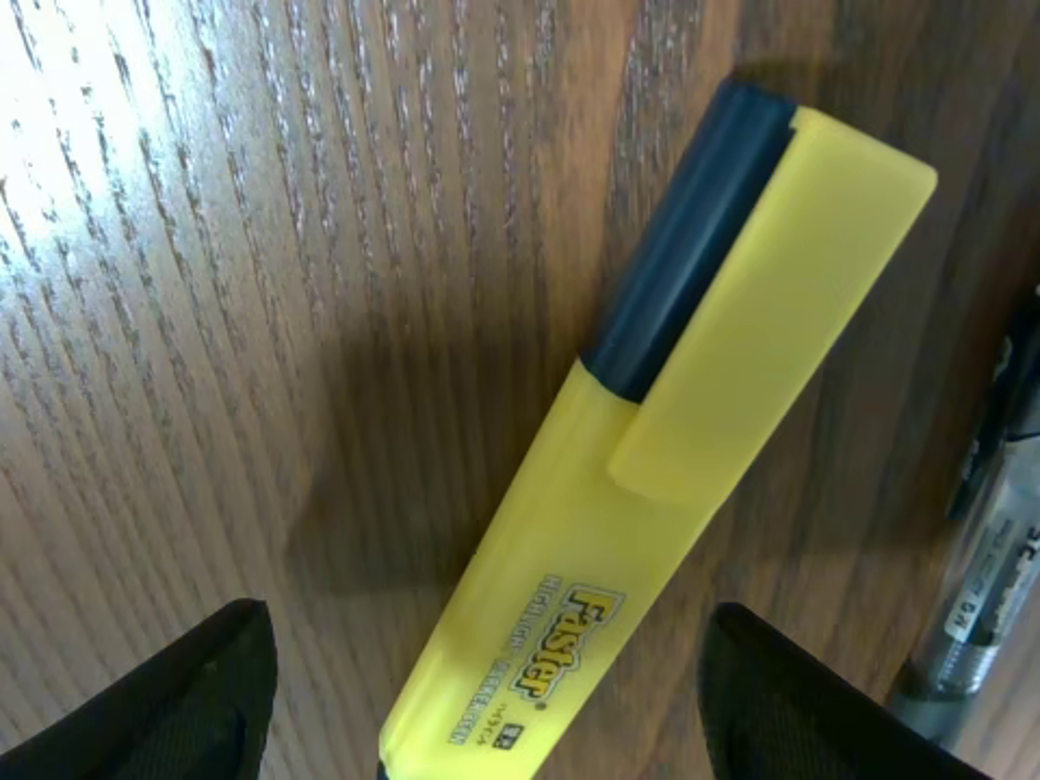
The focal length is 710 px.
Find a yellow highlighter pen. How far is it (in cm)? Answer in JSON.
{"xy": [791, 204], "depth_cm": 6.7}
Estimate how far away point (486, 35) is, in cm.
7.1
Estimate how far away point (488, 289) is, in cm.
8.4
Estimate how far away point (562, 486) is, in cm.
8.3
